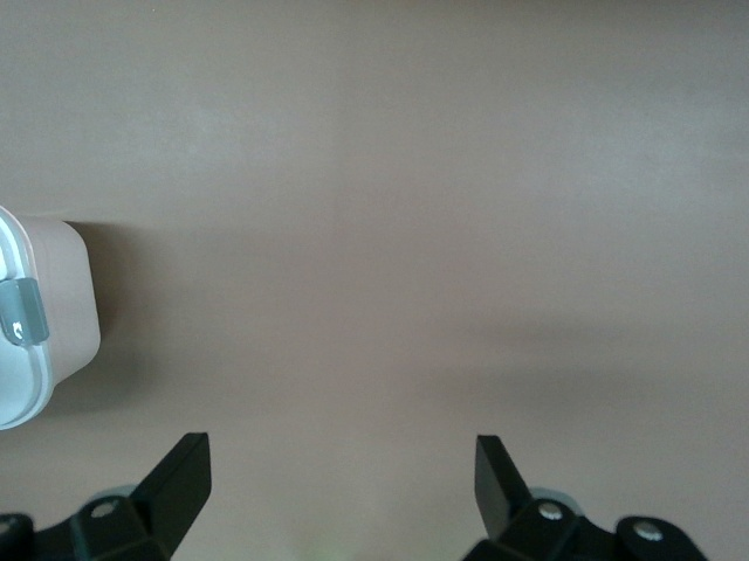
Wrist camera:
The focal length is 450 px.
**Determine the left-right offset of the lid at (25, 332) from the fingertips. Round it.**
left by 0.33 meters

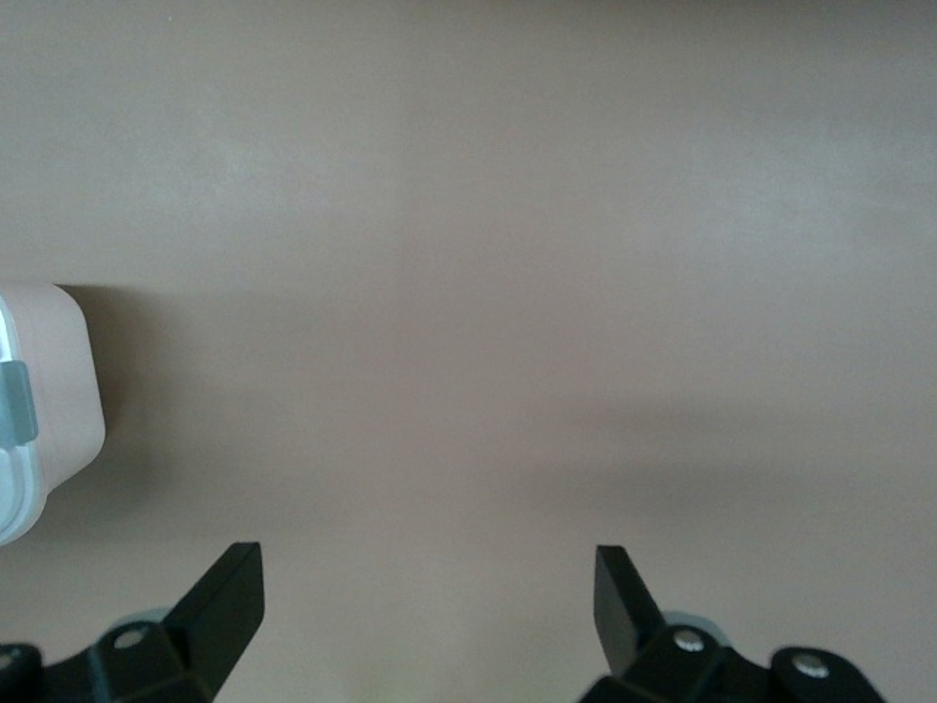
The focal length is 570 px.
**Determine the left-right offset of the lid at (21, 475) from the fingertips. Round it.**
left by 0.34 meters

